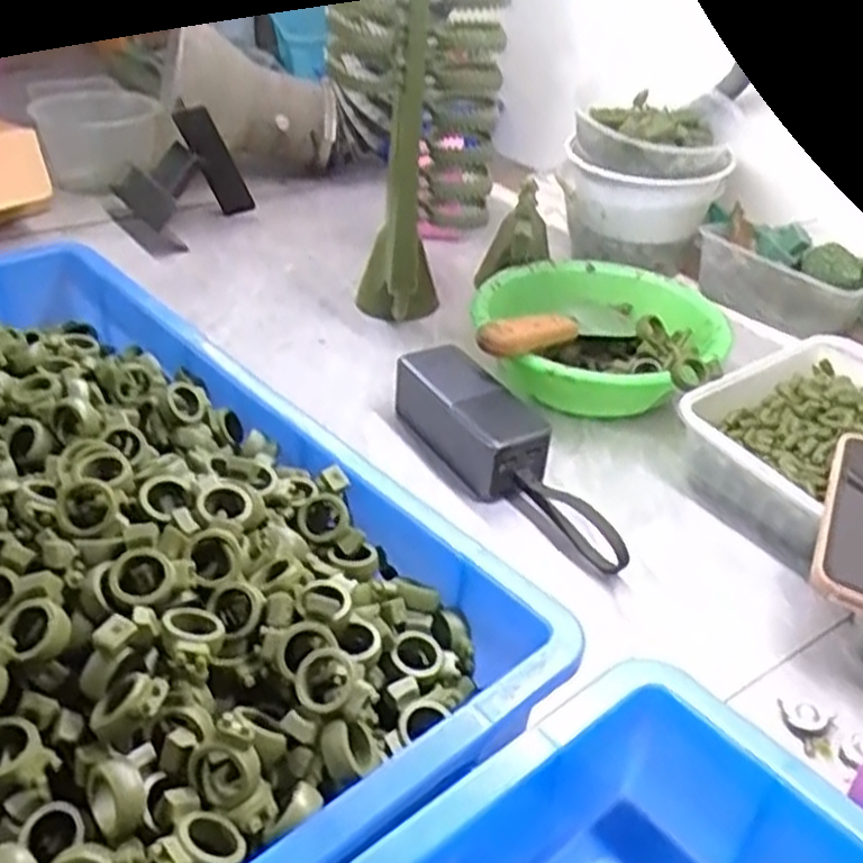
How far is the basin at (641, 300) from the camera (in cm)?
71.5
